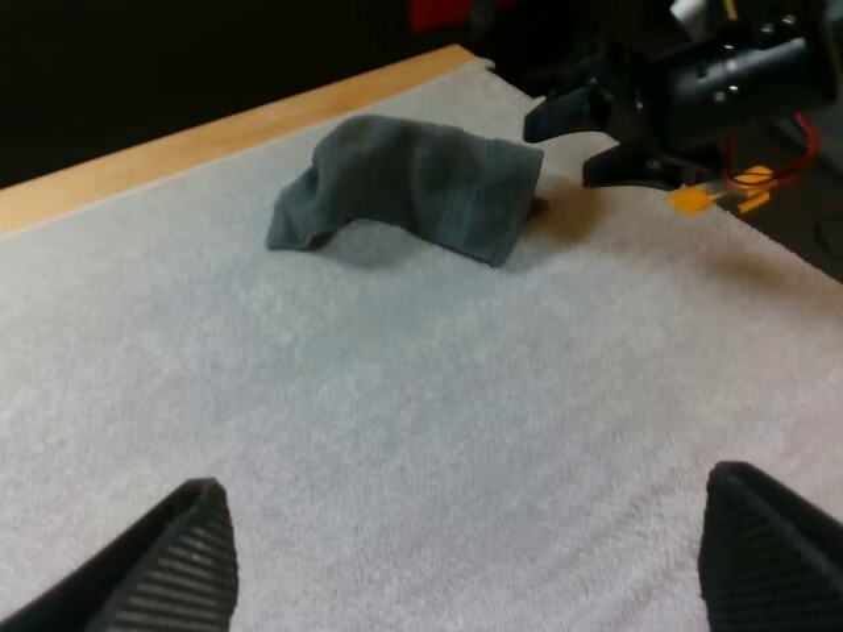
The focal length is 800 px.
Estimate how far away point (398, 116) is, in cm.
77.3
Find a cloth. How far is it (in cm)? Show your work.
Location: (455, 187)
Opposite edges: (297, 180), (532, 198)
Span in pixels = √((532 - 297)² + (198 - 180)²) = 236 px
Real span ≈ 19.0 cm
Distance from the camera = focal length × real span / span in pixels = 800 × 19.0 / 236 = 64.4 cm
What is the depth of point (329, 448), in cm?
50.1
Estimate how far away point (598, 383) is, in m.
0.56
